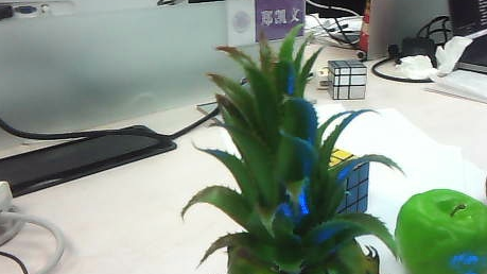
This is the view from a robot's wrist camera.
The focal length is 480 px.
the multicoloured puzzle cube near (346, 76) aperture needed: 6.6 cm.
camera-nearest of the pineapple and the apple: The pineapple.
the multicoloured puzzle cube near (346, 76) camera depth: 82.3 cm.
dist the multicoloured puzzle cube near (346, 76) to the pineapple near (297, 257): 63.9 cm.
